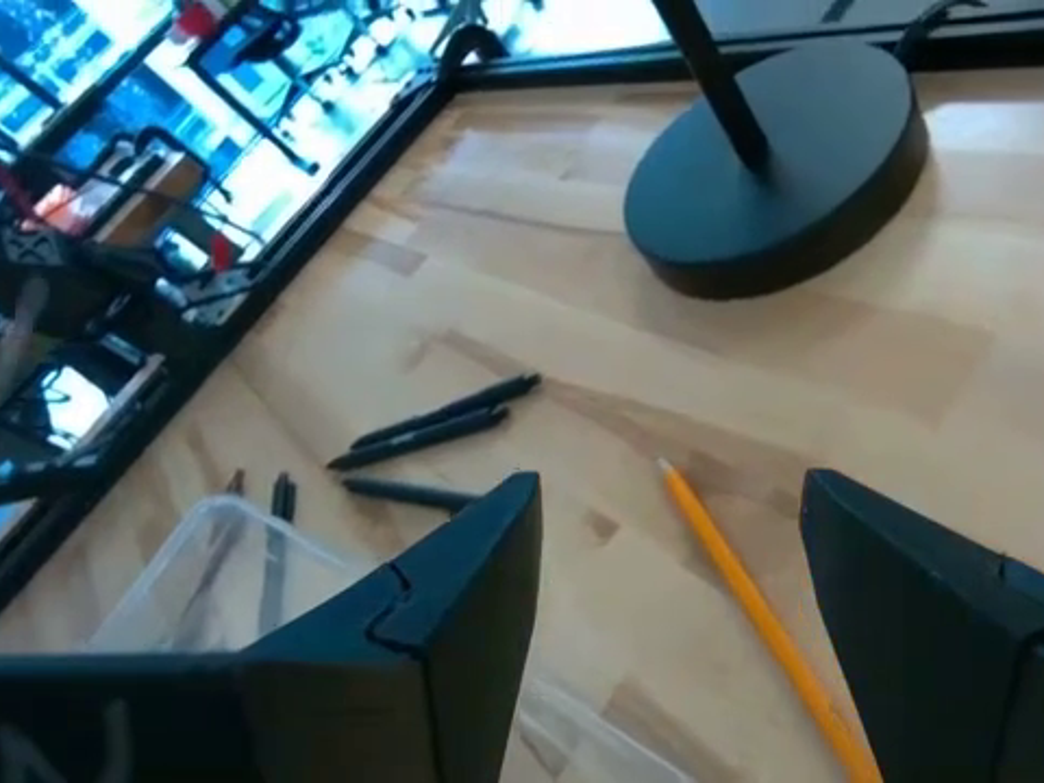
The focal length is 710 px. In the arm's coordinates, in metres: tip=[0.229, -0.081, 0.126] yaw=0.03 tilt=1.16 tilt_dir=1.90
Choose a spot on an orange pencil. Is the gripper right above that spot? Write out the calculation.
Orange pencil: at (814, 694)
Spot straight below the gripper: (938, 724)
Gap right in the image ~ -0.033 m
Gap up in the image ~ 0.013 m
Image right, in the arm's axes = (cos(yaw), sin(yaw)) = (cos(0.03), sin(0.03)) = (1.000, 0.030)
Image up, in the arm's axes = (-sin(yaw), cos(yaw)) = (-0.030, 1.000)
Move = gap right * image right + gap up * image up = -0.033 * (1.000, 0.030) + 0.013 * (-0.030, 1.000) = (-0.033, 0.012) m
Goal = tip + move = (0.229, -0.081) + (-0.033, 0.012) = (0.196, -0.069) m
Length of the move = sqrt((-0.033)**2 + 0.012**2) = 0.035 m
Lined up (within 0.02 m)? 0.035 >= 0.02, so no
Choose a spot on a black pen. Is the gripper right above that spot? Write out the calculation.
Black pen: at (516, 388)
Spot straight below the gripper: (938, 724)
Gap right in the image ~ -0.165 m
Gap up in the image ~ 0.192 m
Image right, in the arm's axes = (cos(yaw), sin(yaw)) = (cos(0.03), sin(0.03)) = (1.000, 0.030)
Image up, in the arm's axes = (-sin(yaw), cos(yaw)) = (-0.030, 1.000)
Move = gap right * image right + gap up * image up = -0.165 * (1.000, 0.030) + 0.192 * (-0.030, 1.000) = (-0.171, 0.187) m
Goal = tip + move = (0.229, -0.081) + (-0.171, 0.187) = (0.058, 0.106) m
Length of the move = sqrt((-0.171)**2 + 0.187**2) = 0.253 m
Lined up (within 0.02 m)? 0.253 >= 0.02, so no
